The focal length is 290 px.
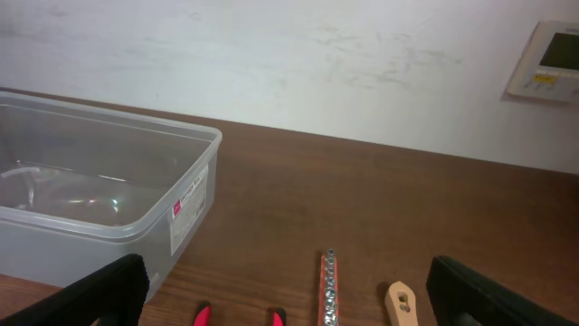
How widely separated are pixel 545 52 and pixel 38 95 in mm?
1019

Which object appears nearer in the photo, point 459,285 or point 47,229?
point 459,285

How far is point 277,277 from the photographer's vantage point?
29.9cm

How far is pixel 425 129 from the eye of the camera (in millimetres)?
596

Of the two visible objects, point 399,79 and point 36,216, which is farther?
point 399,79

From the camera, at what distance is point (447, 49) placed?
521mm

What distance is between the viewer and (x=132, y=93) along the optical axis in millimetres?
641

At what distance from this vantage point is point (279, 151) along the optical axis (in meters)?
0.54

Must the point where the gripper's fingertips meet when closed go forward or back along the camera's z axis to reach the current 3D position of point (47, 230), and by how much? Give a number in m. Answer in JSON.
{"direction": "forward", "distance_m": 0.109}

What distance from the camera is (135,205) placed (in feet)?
1.21

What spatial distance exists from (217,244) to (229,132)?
301mm

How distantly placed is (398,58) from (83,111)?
0.51m

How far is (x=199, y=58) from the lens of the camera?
23.06 inches

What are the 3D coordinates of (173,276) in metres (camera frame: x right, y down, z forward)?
(-0.111, 0.112, 0.286)

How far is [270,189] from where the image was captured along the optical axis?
0.43m

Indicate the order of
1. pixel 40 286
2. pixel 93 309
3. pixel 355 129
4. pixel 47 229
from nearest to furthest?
1. pixel 93 309
2. pixel 47 229
3. pixel 40 286
4. pixel 355 129

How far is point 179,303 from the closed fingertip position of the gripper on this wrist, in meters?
0.21

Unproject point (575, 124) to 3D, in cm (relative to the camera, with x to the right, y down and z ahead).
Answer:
(55.1, -7.1, 55.5)

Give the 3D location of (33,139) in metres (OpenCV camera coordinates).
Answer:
(-0.343, -0.031, 0.394)

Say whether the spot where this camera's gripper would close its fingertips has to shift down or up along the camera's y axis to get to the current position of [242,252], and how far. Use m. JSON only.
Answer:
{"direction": "down", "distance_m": 0.065}

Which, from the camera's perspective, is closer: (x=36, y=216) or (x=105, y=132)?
(x=36, y=216)

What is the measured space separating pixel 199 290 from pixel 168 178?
0.17 m

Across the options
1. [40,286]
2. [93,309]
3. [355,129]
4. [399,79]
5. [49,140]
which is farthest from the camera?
[355,129]

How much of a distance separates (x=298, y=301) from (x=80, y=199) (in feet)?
0.97

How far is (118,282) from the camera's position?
0.08 metres

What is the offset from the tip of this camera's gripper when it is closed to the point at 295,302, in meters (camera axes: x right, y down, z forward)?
(0.008, 0.098, 0.182)

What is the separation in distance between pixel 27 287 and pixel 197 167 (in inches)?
7.21
